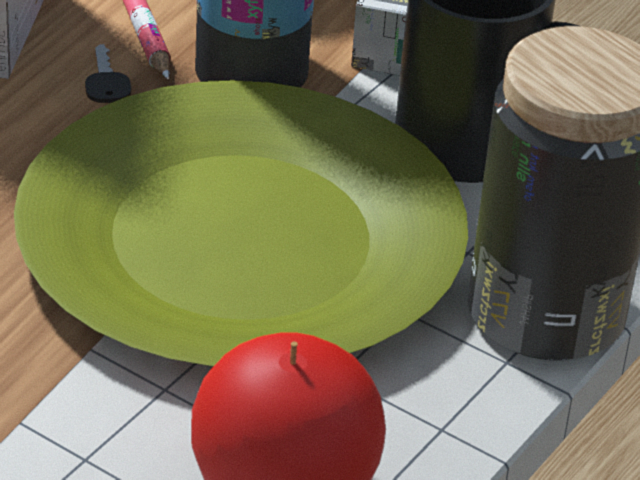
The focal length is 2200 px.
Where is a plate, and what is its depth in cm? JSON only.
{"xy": [239, 220], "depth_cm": 105.8}
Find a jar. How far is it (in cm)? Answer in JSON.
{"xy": [560, 196], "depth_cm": 93.5}
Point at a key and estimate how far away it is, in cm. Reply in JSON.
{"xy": [106, 80], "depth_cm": 114.2}
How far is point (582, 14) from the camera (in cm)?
280.0
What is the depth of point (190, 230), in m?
1.050
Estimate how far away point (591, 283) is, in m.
0.966
